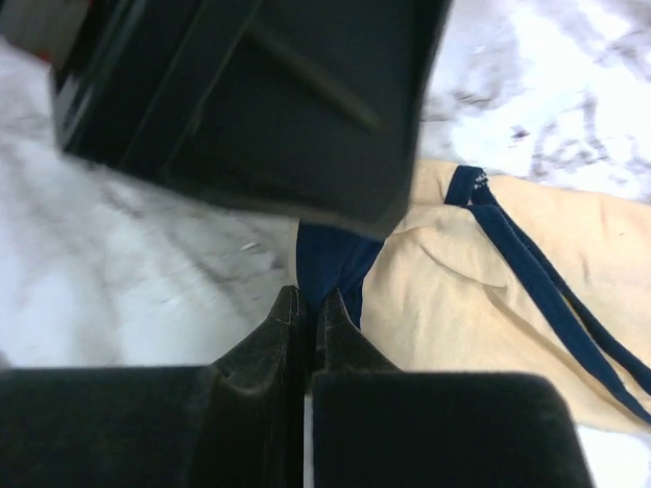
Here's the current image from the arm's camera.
Operator: Find which of point (98, 276) and point (334, 316) lies farther from the camera.
Options: point (98, 276) | point (334, 316)
Robot: point (98, 276)
Operator: So how far is point (499, 264) from point (489, 31)?
Options: 10 cm | 19 cm | 5 cm
Robot: 10 cm
Operator: Which is nearer to us in this shot, point (508, 136) or point (400, 90)?
Options: point (400, 90) | point (508, 136)
Robot: point (400, 90)
Operator: Estimate the real-world distance between point (334, 316) and point (98, 276).
Options: 10 cm | 6 cm
Robot: 10 cm
Operator: what depth is point (489, 31) at
Options: 8 cm | 2 cm | 4 cm | 17 cm
Robot: 17 cm
Operator: What is the depth value of point (499, 264)?
Options: 27 cm | 16 cm
Robot: 16 cm
Operator: what is distance of point (386, 271) to the camera
Options: 8 cm | 16 cm
Robot: 16 cm
Operator: How far do you reckon point (508, 136) is from point (400, 90)?
Options: 5 cm | 2 cm | 10 cm
Robot: 10 cm
